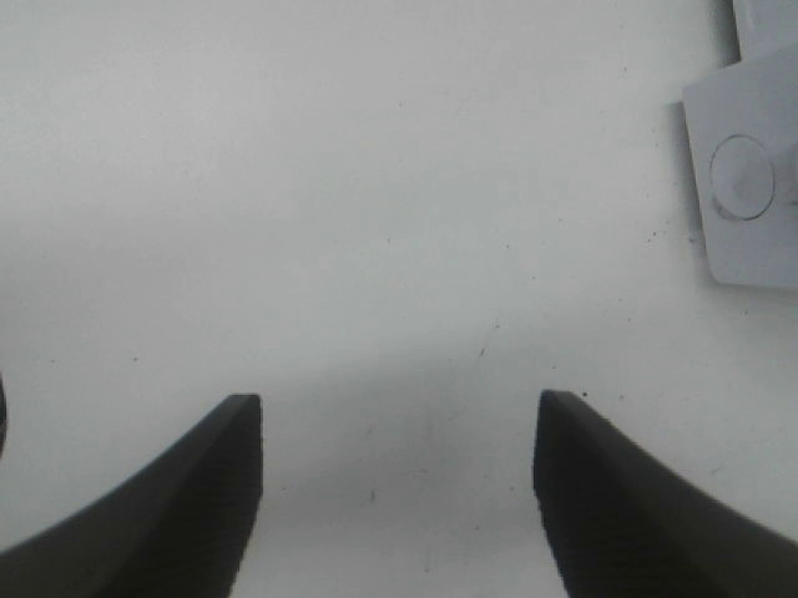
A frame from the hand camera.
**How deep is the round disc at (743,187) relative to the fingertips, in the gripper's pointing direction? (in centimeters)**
15.4

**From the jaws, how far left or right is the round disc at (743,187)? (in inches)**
5.8 to the right

